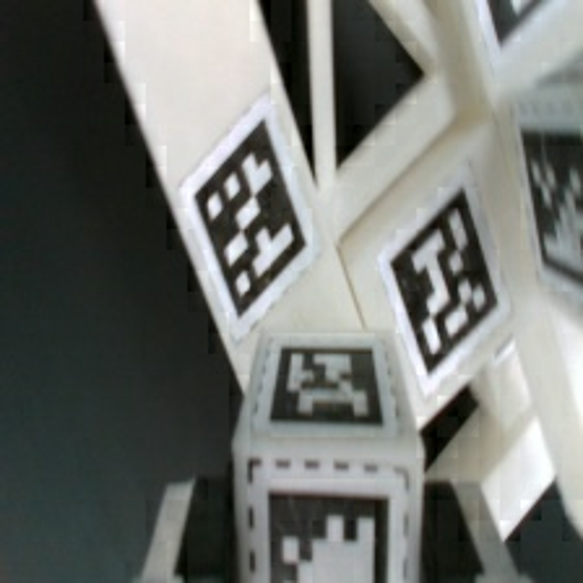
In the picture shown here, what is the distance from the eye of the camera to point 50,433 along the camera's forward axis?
212mm

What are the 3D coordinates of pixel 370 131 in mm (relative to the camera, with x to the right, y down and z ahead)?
(35, -41, 194)

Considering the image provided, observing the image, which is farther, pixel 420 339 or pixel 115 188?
pixel 115 188

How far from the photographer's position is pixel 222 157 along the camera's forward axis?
0.098 m

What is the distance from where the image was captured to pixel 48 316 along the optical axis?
20.3 centimetres

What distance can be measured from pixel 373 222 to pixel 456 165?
0.068 ft

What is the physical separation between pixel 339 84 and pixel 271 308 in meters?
0.107

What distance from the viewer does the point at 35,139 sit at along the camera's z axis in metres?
0.192

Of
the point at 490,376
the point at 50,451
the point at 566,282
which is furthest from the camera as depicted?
the point at 50,451

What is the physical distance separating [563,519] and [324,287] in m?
0.196

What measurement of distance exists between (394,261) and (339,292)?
0.014m

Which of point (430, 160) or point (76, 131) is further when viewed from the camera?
point (76, 131)

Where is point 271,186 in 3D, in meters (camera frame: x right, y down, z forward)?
(-0.006, -0.014, 0.099)

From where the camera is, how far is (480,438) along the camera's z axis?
0.647ft

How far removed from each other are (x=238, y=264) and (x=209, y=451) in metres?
0.129

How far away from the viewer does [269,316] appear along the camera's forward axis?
10.3 cm

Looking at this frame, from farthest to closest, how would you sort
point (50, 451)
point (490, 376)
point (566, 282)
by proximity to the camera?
point (50, 451), point (490, 376), point (566, 282)

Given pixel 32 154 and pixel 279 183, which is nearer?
pixel 279 183

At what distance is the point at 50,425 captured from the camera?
21.1 centimetres

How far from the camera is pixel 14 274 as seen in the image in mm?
200

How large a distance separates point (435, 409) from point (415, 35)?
2.13 inches

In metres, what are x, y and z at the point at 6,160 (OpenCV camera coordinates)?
(-0.136, -0.034, 0.193)

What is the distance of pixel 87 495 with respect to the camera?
21.7 cm
